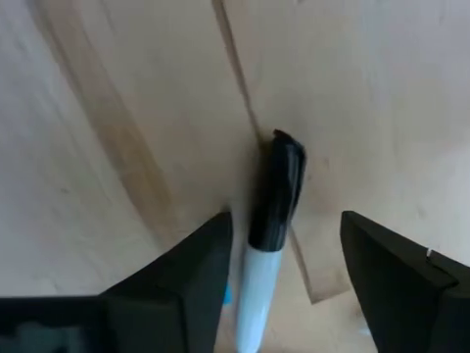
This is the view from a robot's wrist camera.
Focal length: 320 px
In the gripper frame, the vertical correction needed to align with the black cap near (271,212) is 1.0 centimeters up.
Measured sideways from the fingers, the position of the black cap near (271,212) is 0.7 centimeters to the left.
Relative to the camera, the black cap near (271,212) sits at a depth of 9.8 centimeters.
